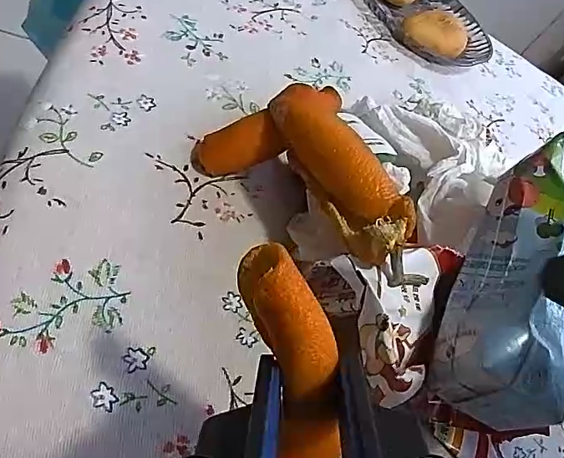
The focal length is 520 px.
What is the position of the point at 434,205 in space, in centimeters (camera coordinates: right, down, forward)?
(7.2, -1.2, 23.9)

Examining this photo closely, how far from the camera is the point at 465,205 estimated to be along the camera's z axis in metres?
0.236

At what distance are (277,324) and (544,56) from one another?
1.558 m

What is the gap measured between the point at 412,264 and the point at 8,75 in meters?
0.777

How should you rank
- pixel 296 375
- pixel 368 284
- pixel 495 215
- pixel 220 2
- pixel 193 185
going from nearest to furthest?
1. pixel 296 375
2. pixel 368 284
3. pixel 495 215
4. pixel 193 185
5. pixel 220 2

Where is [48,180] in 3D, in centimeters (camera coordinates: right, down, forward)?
(-9.0, -1.9, 18.5)

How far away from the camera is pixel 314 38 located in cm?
32.9

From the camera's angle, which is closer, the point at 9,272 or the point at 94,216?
the point at 9,272

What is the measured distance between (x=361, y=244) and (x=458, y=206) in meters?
0.076

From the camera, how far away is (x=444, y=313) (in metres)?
0.176

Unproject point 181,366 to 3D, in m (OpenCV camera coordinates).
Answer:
(-0.035, 0.048, 0.174)

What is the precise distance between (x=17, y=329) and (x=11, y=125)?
2.127 ft

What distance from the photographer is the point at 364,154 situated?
19.8 centimetres

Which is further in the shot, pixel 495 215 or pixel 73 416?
pixel 495 215

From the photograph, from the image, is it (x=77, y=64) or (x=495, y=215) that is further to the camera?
(x=77, y=64)

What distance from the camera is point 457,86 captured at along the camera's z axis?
15.66 inches

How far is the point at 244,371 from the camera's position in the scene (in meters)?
0.184

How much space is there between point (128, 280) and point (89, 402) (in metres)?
0.048

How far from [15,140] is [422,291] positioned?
6.76 inches

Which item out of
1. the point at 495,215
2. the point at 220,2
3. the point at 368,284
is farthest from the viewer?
the point at 220,2

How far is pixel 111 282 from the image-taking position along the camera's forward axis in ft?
0.583

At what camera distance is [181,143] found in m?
0.228

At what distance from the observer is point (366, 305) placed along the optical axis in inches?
6.83
